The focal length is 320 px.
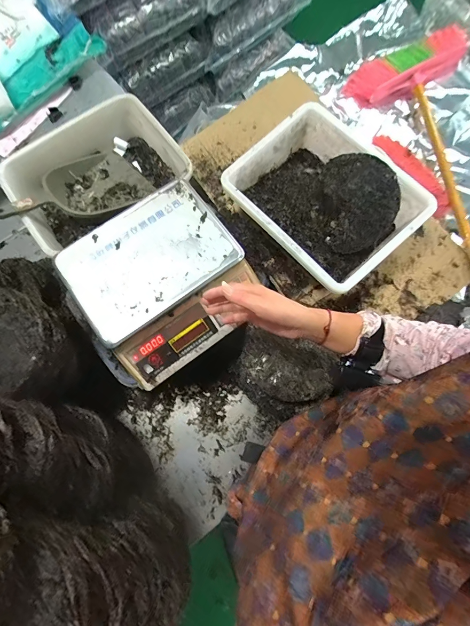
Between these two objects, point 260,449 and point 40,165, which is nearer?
point 260,449

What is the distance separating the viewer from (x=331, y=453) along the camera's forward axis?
1.070 ft

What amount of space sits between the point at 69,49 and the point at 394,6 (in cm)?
84.0

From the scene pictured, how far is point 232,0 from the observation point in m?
1.107

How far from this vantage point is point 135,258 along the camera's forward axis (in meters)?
0.637

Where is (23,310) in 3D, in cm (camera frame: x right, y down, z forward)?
(-37.3, -0.5, 56.0)

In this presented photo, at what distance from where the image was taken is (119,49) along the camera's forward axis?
1.051 metres

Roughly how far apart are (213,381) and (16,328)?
1.529 ft

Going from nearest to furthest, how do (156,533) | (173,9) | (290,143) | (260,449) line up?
(260,449) → (156,533) → (290,143) → (173,9)

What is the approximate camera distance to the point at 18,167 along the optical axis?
0.746 metres

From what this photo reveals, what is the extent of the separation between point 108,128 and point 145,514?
92.0 centimetres

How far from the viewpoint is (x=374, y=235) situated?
0.694 metres

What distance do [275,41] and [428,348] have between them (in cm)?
158.4

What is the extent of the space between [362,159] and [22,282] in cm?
81.9

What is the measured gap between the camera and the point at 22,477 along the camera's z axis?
0.454 metres

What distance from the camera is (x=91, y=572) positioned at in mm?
413

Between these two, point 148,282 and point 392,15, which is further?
point 392,15

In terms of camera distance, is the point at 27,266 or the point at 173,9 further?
the point at 173,9

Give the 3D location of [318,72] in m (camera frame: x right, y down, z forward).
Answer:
(0.222, -0.642, 0.860)

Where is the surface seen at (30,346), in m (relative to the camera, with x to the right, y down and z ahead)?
(-0.352, 0.058, 0.546)

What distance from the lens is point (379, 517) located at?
239 millimetres

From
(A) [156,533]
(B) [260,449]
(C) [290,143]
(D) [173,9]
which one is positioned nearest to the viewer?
(B) [260,449]

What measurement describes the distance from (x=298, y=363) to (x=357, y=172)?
0.417m
